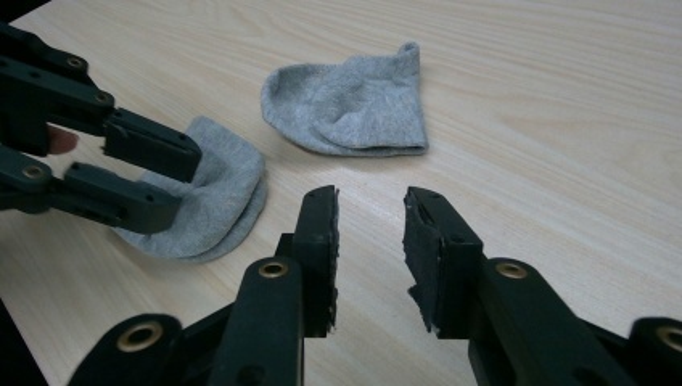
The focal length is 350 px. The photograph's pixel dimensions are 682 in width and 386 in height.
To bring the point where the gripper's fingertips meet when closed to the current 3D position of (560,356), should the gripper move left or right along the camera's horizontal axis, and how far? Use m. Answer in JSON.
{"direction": "right", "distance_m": 0.022}

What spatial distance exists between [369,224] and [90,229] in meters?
0.16

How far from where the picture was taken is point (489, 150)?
0.617ft

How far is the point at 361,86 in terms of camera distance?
210mm

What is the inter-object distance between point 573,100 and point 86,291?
0.931ft

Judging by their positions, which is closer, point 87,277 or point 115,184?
point 115,184

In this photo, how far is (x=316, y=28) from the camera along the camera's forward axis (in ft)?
0.92

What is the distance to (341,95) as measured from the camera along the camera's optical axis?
207 millimetres

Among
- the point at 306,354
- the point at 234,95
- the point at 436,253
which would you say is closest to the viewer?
the point at 436,253

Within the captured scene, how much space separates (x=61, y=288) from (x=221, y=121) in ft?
0.42

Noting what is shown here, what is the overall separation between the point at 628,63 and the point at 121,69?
0.37 m

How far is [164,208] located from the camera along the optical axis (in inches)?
5.53

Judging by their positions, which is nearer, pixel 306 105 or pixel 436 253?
pixel 436 253

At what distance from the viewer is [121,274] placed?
0.18 m

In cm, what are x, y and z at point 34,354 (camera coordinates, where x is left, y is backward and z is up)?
(14.3, -16.2, -7.6)

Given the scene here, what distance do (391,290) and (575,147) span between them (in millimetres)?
123

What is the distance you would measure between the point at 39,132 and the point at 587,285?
24.5 cm

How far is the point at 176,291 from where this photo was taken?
170 mm

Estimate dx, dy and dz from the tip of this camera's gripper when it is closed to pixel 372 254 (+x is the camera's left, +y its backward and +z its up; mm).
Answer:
(-6, -53, -23)

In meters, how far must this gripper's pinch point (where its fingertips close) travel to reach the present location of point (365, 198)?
0.07

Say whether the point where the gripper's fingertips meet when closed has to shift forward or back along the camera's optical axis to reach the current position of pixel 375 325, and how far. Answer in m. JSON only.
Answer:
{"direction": "forward", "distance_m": 0.035}

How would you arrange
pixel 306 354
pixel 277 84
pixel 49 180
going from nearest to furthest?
pixel 49 180, pixel 306 354, pixel 277 84

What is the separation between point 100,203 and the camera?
13.4cm

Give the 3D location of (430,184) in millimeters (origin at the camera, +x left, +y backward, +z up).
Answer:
(-47, -182, 4)

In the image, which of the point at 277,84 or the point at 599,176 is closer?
the point at 599,176

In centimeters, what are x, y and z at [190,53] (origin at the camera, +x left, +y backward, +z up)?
(12.4, -28.9, 11.5)

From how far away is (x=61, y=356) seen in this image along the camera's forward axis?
0.16 meters
